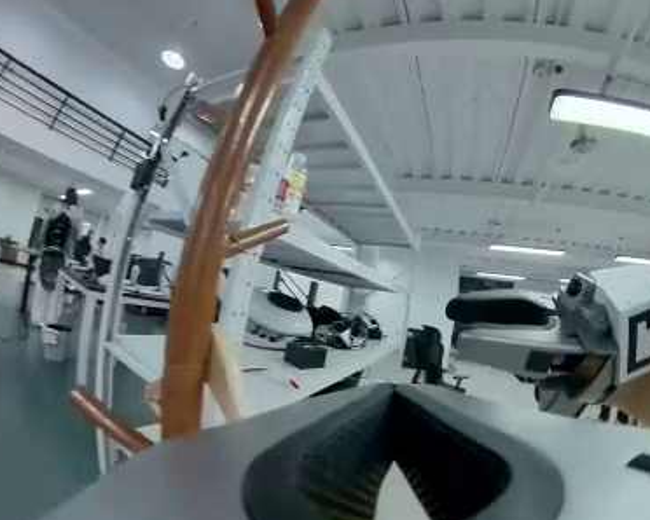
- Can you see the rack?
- Yes
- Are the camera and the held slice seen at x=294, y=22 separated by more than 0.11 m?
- No held slice in view, so I can't say.
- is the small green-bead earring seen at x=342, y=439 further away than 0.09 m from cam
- I can't spot any small green-bead earring.
